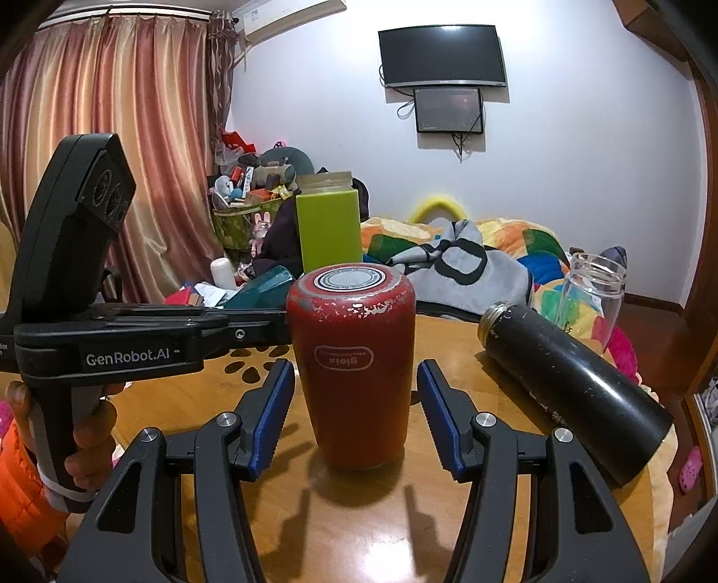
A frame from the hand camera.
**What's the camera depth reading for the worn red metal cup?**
Approximately 10.9 cm

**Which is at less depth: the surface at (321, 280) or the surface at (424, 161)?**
The surface at (321, 280)

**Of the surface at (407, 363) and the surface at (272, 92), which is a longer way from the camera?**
The surface at (272, 92)

